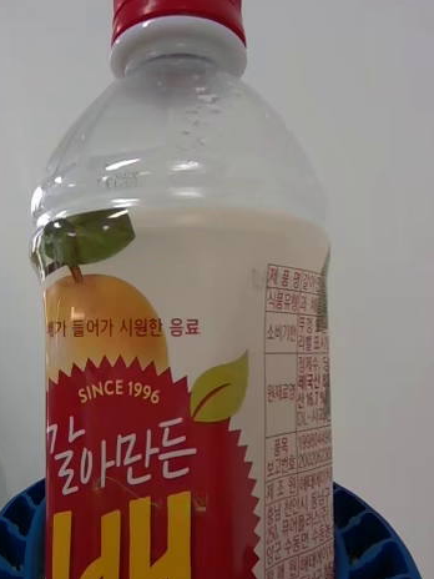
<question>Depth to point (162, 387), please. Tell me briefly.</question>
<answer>Depth: 8.3 cm.</answer>
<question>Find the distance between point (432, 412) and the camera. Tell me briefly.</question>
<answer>It's about 31.1 cm away.</answer>
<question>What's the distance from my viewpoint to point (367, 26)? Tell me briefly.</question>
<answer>Close to 31.4 cm.</answer>
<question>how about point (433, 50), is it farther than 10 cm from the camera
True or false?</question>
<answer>true</answer>
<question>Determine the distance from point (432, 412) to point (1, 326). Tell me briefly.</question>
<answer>It comes to 82.5 cm.</answer>
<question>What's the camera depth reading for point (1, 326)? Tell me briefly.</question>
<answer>It's roughly 92.3 cm from the lens.</answer>
